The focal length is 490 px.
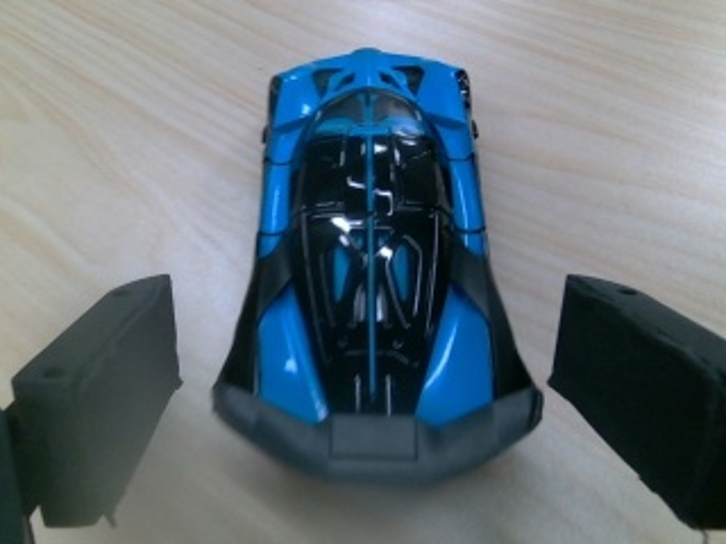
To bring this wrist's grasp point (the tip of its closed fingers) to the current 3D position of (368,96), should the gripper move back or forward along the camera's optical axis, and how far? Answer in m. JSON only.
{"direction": "forward", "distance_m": 0.021}

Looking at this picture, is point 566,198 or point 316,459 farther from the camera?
point 566,198

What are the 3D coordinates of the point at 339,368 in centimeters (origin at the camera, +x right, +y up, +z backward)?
(-0.6, -2.1, -11.0)

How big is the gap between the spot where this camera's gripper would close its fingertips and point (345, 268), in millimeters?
9

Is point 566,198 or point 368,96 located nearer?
point 368,96

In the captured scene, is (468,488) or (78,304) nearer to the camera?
(468,488)

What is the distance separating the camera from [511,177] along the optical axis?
17.2cm

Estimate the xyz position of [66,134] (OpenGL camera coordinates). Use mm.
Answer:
(-120, 56, -189)

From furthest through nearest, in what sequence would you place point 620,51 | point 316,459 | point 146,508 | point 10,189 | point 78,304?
point 620,51 → point 10,189 → point 78,304 → point 146,508 → point 316,459

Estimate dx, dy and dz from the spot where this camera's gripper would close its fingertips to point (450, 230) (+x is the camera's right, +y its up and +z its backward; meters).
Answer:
(0.022, 0.017, -0.011)

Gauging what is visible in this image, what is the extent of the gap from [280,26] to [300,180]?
0.13 m

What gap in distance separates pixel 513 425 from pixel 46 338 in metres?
0.14

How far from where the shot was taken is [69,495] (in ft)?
0.20

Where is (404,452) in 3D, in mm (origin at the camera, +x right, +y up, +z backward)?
(8, -36, -101)

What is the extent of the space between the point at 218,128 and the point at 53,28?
117mm

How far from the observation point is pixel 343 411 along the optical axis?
0.11 m

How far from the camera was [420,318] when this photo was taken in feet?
0.38

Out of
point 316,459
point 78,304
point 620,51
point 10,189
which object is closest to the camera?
point 316,459

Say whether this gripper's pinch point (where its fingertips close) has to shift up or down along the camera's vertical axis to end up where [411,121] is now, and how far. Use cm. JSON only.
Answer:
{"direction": "up", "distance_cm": 4.6}

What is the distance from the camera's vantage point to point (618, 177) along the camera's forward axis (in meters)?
0.17

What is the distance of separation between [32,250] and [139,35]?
0.386ft

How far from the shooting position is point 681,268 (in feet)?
0.50

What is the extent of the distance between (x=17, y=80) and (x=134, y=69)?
55 millimetres

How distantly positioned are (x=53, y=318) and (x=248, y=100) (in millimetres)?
109

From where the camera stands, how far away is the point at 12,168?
180 millimetres

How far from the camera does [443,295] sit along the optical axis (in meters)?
0.12

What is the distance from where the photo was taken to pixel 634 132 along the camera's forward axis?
0.18 meters
